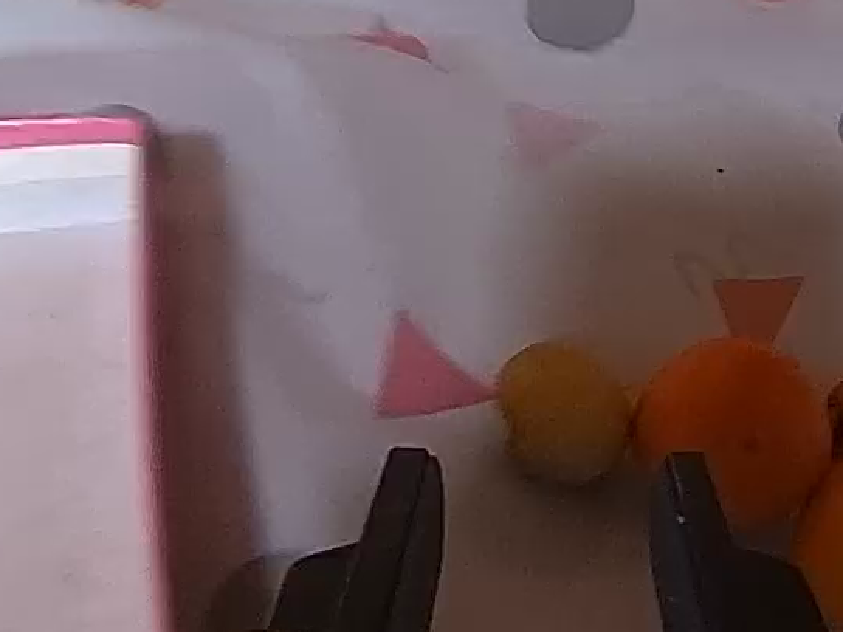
(1) What's the small yellow-brown fruit at pixel (561, 406)'s width?
Solution: 0.024 metres wide.
(2) What's the z-distance of the small yellow-brown fruit at pixel (561, 406) from the camera?
Solution: Looks like 0.179 metres.
